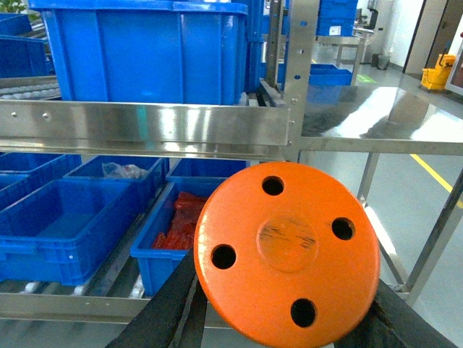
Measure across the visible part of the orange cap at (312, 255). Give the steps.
Physical span ≈ 4.2 cm
Edge pixels: (195, 255), (379, 255)
Span in pixels = 379 - 195 = 184 px
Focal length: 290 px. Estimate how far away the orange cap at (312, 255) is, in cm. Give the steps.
Depth = focal length * physical span / span in pixels = 290 * 4.2 / 184 = 6.6 cm
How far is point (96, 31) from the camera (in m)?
0.459
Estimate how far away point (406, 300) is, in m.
1.070
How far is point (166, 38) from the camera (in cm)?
46.6
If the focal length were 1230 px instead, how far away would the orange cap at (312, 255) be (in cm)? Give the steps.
Depth = focal length * physical span / span in pixels = 1230 * 4.2 / 184 = 28.1 cm
